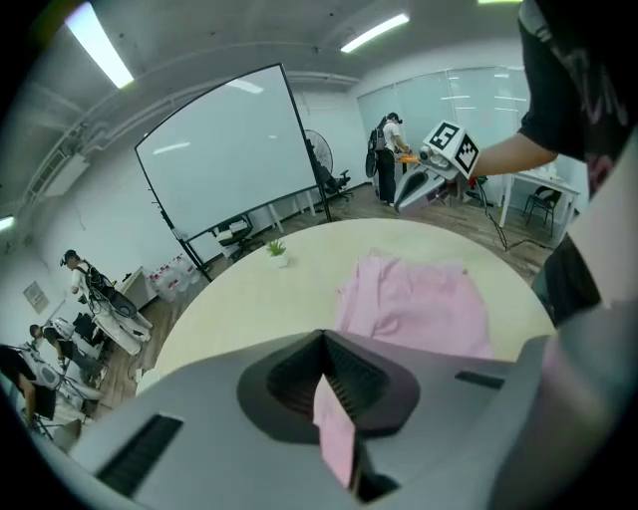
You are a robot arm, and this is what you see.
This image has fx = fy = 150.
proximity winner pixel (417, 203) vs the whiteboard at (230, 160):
pixel (417, 203)
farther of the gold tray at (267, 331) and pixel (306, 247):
Can't see any gold tray
